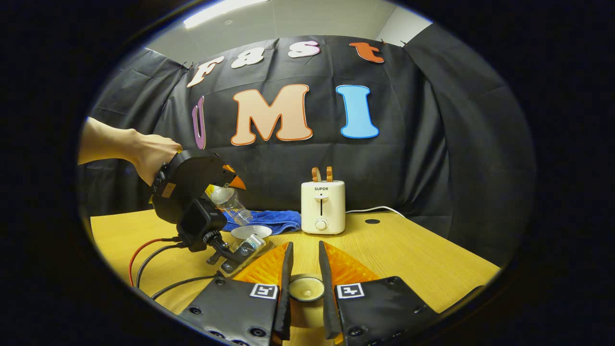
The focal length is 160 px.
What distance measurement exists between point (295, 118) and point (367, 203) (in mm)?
526

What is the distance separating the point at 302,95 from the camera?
60.8 centimetres

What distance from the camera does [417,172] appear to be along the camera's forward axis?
1.732 ft

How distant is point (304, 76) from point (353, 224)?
31.08 inches

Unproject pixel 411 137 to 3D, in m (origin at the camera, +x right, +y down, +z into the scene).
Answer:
(0.449, -0.198, 0.534)

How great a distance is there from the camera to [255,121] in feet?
2.065

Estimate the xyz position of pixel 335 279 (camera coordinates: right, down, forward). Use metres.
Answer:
(0.017, 0.074, 0.076)

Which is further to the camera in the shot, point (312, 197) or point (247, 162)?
point (247, 162)

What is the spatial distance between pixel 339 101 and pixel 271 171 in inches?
18.78

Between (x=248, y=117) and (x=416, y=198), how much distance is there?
874 mm

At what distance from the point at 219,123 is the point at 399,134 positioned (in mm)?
874

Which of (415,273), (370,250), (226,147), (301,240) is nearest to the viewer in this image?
(415,273)

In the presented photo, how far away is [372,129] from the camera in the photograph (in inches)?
22.64

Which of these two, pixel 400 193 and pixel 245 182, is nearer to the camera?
pixel 400 193

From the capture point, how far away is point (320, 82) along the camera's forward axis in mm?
600

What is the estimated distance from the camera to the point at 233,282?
0.197 feet

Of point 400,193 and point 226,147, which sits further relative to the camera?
point 226,147

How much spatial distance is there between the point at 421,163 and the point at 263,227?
2.110 ft

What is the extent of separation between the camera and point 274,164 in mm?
657

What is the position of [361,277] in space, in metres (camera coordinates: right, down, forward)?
(0.035, 0.074, 0.076)

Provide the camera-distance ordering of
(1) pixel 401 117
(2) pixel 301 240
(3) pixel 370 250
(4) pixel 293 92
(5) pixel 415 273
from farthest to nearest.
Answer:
1. (4) pixel 293 92
2. (1) pixel 401 117
3. (2) pixel 301 240
4. (3) pixel 370 250
5. (5) pixel 415 273

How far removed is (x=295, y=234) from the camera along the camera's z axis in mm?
429

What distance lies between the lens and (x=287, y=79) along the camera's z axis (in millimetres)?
618
